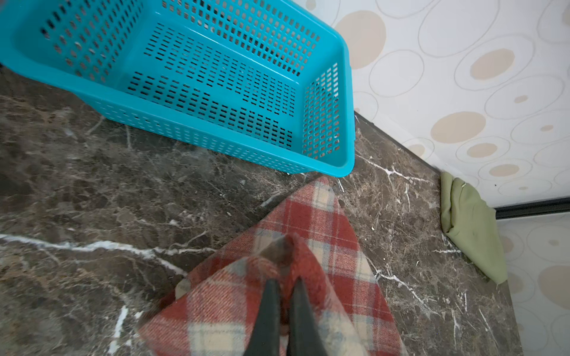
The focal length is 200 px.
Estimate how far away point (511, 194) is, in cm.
62.9
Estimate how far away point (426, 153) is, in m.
0.59
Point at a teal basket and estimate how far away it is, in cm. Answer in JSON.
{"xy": [228, 76], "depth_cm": 34.8}
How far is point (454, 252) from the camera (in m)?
0.50
